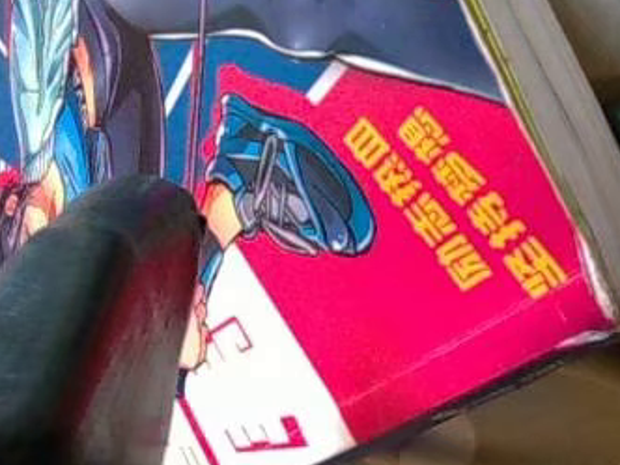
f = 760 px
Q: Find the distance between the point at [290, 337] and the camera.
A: Around 0.113 m
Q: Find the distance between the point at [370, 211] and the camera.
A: Around 0.098 m
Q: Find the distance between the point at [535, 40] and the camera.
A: Around 0.077 m
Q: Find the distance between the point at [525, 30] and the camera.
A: Around 0.077 m
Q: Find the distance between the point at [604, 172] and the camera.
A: Around 0.071 m
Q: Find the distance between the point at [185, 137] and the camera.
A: Around 0.134 m
